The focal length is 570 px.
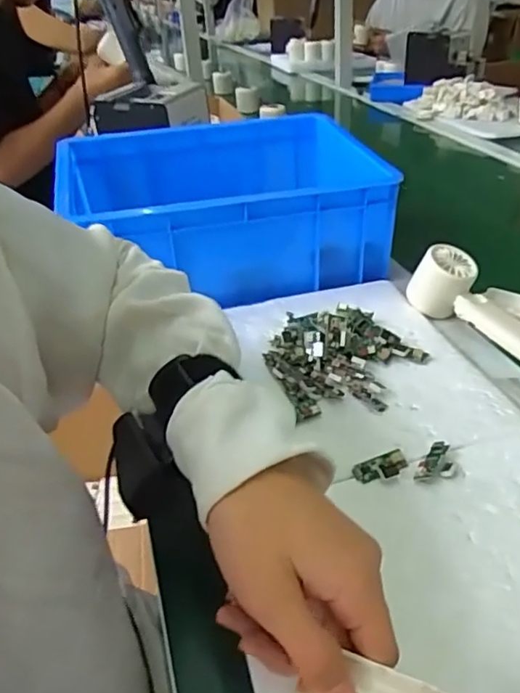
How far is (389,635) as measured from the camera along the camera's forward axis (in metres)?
0.252

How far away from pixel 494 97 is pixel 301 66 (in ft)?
2.892

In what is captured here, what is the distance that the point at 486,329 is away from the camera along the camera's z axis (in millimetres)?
529

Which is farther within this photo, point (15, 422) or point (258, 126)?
point (258, 126)

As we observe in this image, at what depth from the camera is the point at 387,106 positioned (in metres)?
1.468

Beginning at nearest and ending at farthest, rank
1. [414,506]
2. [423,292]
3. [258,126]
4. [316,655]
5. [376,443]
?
[316,655]
[414,506]
[376,443]
[423,292]
[258,126]

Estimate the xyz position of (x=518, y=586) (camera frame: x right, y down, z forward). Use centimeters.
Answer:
(14.7, 13.7, 30.4)

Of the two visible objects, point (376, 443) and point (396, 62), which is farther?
point (396, 62)

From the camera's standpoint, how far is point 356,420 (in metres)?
0.435

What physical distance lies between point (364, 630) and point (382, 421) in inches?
8.05

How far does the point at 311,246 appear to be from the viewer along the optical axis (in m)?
0.600

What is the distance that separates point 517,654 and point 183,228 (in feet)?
1.440

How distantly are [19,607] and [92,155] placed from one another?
1.935ft

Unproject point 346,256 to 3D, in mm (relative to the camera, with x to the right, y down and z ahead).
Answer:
(95, -95, 612)

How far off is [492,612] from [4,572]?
0.806ft

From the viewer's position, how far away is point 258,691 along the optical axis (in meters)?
0.278

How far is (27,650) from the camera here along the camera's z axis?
26.8 cm

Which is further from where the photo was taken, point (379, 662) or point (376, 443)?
point (376, 443)

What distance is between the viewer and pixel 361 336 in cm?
50.0

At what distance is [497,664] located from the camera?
268 millimetres

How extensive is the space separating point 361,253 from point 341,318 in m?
0.133

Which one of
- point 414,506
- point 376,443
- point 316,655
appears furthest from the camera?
point 376,443

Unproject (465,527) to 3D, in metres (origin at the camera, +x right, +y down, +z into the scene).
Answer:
(0.130, 0.114, 0.341)
